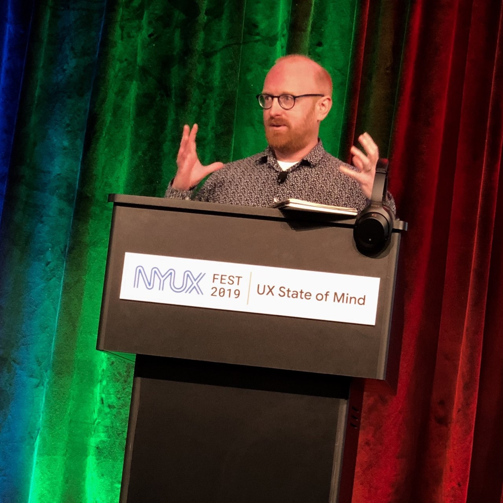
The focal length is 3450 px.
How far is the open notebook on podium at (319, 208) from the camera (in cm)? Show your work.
Opposite edges: (271, 205), (357, 214)
Actual size ≈ 17.2 cm
Size in pixels = √((357 - 271)² + (214 - 205)²) = 86 px
Distance = focal length × actual size / size in pixels = 3450 × 17.2 / 86 = 690.0 cm
